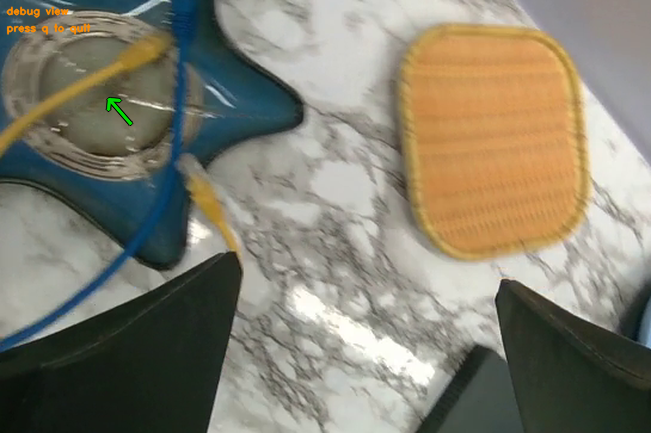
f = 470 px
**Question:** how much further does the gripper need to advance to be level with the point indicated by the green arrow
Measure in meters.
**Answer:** ~0.167 metres

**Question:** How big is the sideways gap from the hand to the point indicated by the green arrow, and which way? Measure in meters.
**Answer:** left: 0.165 metres

